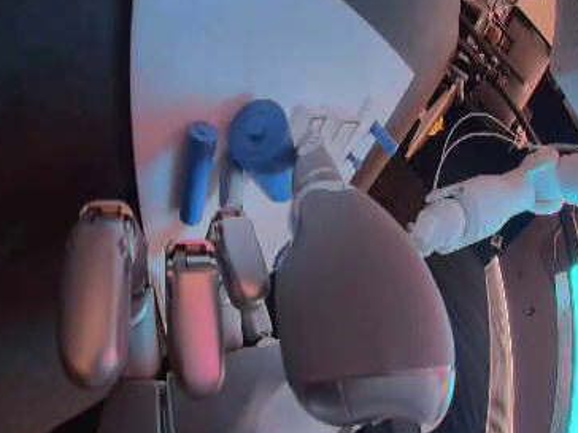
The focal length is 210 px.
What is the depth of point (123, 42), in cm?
5.5
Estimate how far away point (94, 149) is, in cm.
7.0
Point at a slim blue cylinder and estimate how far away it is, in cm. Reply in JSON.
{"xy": [196, 172], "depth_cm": 9.9}
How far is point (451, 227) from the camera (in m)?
0.36
